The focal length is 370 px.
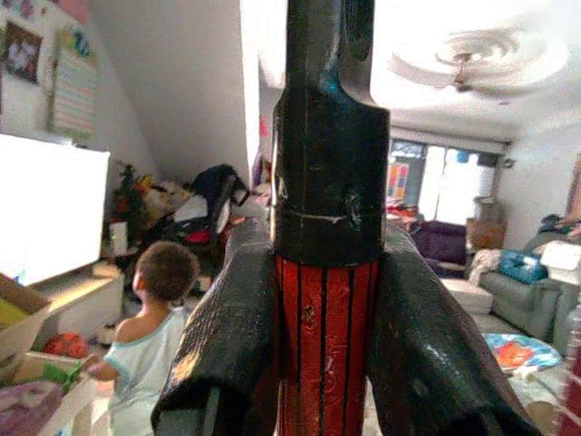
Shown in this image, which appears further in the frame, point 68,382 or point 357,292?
point 68,382

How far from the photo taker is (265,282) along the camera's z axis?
6.8cm

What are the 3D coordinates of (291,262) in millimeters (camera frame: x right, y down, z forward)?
(-1, 8, 68)

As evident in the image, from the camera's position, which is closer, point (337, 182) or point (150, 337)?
point (337, 182)

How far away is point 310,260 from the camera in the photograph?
6.7 cm

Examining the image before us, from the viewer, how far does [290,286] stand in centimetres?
7.0

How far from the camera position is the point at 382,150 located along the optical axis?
68mm

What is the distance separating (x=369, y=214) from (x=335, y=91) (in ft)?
0.075

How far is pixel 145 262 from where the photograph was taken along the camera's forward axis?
3.324ft

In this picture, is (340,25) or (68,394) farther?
(68,394)

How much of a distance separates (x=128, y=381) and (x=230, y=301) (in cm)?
103.7

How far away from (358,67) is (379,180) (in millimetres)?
21

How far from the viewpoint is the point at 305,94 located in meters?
0.066

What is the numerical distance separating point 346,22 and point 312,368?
6.4 cm

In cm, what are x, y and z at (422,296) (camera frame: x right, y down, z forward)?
(2.1, 1.3, 6.1)

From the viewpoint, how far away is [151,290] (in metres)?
1.001

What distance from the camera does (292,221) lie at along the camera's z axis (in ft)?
0.218

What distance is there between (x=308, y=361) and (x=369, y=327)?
14 millimetres

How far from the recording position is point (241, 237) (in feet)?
0.271

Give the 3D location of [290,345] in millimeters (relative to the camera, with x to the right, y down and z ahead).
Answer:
(-1, 26, 76)

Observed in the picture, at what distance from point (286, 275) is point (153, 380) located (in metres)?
1.043
